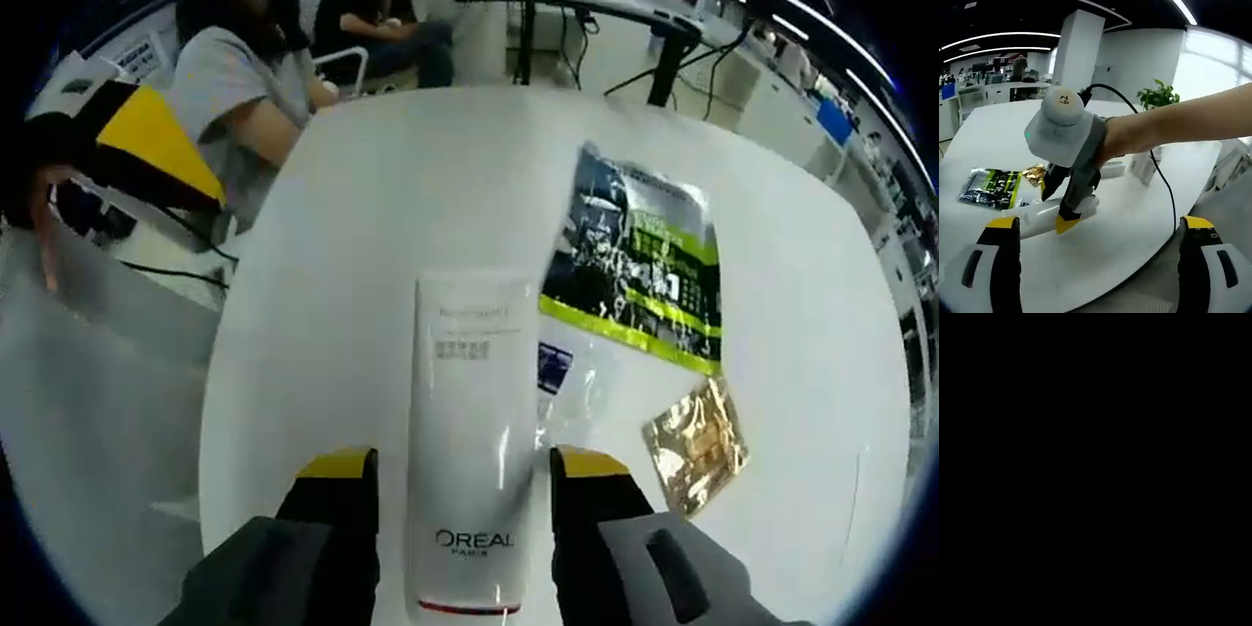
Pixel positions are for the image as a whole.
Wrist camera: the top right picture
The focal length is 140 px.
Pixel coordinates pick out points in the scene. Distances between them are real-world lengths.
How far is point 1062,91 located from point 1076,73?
3105mm

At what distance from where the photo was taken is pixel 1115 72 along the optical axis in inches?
118.52

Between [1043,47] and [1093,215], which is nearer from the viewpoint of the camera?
[1093,215]

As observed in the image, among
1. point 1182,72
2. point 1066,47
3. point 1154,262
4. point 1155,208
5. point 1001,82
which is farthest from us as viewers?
point 1001,82

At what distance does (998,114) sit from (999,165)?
49.5 centimetres

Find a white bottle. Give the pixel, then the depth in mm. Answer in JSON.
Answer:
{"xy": [1147, 166], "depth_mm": 340}

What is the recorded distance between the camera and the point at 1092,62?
2.637m

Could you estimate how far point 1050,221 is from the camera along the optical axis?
0.733 ft

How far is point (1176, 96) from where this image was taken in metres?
0.978

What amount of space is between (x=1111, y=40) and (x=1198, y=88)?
8.686ft

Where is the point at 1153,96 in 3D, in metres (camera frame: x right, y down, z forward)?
(0.460, -0.480, 0.955)

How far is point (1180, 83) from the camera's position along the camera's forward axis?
1.972 m

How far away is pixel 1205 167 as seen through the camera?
21.34 inches

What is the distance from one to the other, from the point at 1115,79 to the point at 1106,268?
11.894ft

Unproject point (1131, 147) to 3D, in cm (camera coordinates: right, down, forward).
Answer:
(4.0, -1.0, 15.3)

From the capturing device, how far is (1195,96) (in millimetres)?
1831

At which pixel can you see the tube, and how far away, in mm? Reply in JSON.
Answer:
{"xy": [1051, 215], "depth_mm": 232}

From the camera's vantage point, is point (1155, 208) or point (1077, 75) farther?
point (1077, 75)

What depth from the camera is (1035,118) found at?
0.135 metres
